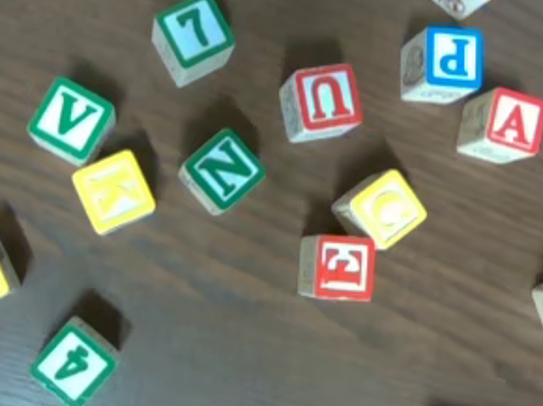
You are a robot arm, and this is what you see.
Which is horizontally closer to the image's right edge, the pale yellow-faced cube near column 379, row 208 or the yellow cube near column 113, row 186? The pale yellow-faced cube.
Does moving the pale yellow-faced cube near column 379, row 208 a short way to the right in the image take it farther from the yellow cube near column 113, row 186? Yes.
